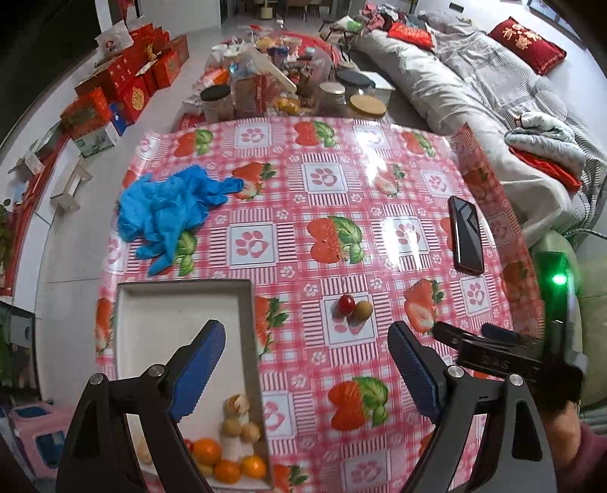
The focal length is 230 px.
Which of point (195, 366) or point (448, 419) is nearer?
point (448, 419)

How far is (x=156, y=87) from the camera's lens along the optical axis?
4.408 feet

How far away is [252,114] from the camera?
0.58 metres

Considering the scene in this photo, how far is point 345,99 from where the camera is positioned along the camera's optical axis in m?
0.54

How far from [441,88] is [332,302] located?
4.650ft

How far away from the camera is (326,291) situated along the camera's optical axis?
1.064 ft

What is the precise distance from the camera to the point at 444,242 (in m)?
0.38

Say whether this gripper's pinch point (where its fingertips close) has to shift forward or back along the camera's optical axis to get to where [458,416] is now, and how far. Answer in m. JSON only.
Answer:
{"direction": "back", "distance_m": 0.082}

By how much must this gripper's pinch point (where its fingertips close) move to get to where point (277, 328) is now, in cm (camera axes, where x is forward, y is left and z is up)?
(16.9, 3.7, -5.7)

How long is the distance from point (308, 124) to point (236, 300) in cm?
38.7

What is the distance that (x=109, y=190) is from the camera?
3.243ft

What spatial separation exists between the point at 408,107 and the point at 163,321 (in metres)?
1.83

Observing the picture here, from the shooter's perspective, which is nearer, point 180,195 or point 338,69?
point 180,195

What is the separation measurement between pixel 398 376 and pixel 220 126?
56.7 centimetres

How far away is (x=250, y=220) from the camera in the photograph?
1.158ft

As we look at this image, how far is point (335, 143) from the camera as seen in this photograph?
435mm

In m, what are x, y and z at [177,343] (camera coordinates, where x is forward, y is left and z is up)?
(0.272, 0.175, -0.115)

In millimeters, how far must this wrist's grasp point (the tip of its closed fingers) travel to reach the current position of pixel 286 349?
182

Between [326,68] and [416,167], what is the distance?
443 mm

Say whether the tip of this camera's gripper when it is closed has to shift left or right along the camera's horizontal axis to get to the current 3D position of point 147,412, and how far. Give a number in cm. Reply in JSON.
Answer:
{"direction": "left", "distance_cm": 5.0}

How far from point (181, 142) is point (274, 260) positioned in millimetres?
340

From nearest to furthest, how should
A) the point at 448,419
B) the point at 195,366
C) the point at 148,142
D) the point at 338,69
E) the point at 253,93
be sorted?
the point at 448,419, the point at 195,366, the point at 148,142, the point at 253,93, the point at 338,69

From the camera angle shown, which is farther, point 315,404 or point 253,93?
point 253,93

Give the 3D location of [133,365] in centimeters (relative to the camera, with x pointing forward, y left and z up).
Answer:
(24.8, 25.3, -15.6)

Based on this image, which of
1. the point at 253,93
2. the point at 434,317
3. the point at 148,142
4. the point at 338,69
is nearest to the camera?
the point at 434,317

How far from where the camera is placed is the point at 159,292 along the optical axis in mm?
292

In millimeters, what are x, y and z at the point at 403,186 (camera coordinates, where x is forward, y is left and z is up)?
(410, -189, 140)
